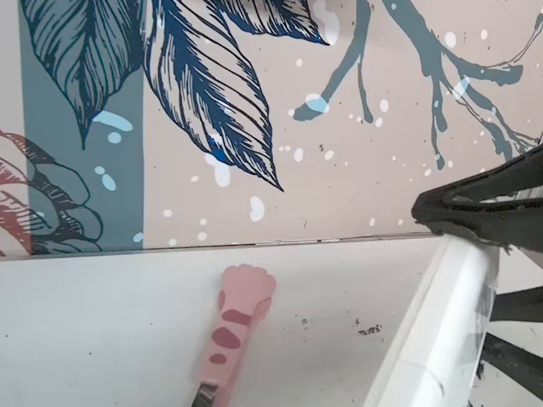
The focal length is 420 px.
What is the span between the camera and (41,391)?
319 mm

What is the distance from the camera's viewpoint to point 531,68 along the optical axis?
53.6 cm

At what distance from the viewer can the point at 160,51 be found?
1.408 ft

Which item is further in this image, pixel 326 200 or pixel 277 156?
pixel 326 200

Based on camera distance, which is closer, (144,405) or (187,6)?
(144,405)

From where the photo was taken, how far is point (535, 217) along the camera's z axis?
0.369 feet

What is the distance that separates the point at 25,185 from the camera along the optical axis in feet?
1.467

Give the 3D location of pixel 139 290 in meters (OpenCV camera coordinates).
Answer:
(-0.104, 0.070, 0.409)

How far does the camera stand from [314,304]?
16.48 inches

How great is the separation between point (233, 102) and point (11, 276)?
0.228 m

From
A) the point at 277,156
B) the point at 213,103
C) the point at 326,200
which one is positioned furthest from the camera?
the point at 326,200

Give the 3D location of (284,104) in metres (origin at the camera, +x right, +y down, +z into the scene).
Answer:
(0.019, -0.100, 0.480)

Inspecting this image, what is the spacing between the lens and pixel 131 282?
416mm

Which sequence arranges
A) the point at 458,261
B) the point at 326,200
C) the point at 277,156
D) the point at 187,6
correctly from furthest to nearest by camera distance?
the point at 326,200
the point at 277,156
the point at 187,6
the point at 458,261

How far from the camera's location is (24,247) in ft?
1.524

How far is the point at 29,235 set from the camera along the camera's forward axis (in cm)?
46.3

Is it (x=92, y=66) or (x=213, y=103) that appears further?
(x=213, y=103)

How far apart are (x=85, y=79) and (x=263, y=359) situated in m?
0.268

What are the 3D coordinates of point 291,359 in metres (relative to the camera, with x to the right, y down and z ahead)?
(0.019, 0.120, 0.357)

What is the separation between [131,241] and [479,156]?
465 mm

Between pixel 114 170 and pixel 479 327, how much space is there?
0.397 metres

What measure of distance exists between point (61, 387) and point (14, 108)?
0.219 metres

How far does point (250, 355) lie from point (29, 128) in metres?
0.256
